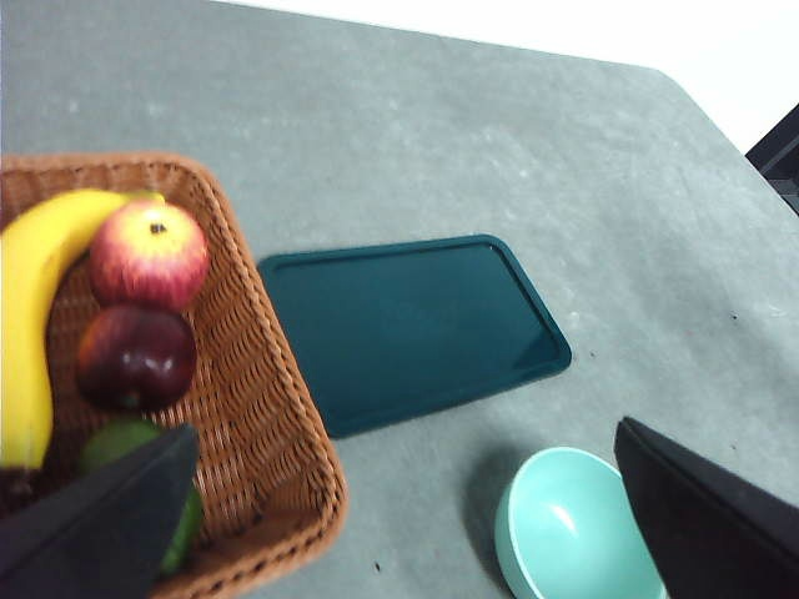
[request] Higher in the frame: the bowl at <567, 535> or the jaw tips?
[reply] The jaw tips
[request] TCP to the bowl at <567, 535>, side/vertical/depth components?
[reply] Right: 11.7cm, down: 24.2cm, forward: 23.0cm
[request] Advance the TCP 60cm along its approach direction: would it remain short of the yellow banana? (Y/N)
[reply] N
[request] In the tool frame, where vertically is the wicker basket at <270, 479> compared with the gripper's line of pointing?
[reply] Down: 15.1cm
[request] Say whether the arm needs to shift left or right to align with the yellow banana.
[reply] Left
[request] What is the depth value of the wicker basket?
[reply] 34.4cm
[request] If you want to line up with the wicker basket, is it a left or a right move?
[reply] Left
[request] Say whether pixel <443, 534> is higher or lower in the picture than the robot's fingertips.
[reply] Lower
